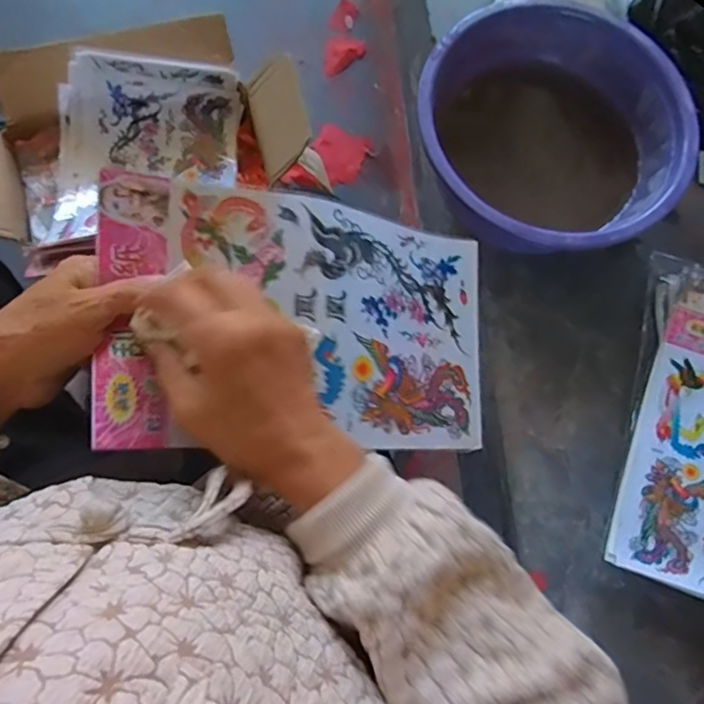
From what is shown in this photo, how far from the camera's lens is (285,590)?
0.822 feet

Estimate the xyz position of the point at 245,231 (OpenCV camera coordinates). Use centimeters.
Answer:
(-6.8, -7.7, 36.4)

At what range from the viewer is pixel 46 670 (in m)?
0.16

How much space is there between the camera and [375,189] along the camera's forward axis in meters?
0.86

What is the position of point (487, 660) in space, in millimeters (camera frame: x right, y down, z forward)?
(62, 143, 264)

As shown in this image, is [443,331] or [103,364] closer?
[103,364]

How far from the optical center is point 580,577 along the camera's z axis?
1.899ft

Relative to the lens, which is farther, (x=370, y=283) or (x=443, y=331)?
(x=443, y=331)

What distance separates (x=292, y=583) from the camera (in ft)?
0.86

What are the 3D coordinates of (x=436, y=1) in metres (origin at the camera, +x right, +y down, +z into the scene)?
(0.113, -0.471, 0.767)

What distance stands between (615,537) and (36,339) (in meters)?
0.53

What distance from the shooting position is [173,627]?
0.19 metres

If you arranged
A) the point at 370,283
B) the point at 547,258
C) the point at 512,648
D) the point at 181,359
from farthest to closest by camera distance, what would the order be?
the point at 547,258 → the point at 370,283 → the point at 181,359 → the point at 512,648

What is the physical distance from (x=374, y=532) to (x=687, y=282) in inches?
21.51

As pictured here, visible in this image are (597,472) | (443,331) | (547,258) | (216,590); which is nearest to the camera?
(216,590)

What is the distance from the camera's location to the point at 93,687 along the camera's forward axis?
0.16m

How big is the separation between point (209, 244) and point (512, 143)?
0.50 meters

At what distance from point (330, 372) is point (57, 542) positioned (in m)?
0.18

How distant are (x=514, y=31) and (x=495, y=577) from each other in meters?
0.59

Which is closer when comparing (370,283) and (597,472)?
(370,283)

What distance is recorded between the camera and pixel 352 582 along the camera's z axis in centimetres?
26.3

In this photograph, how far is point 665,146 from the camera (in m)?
0.63

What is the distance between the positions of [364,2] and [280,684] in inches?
41.30
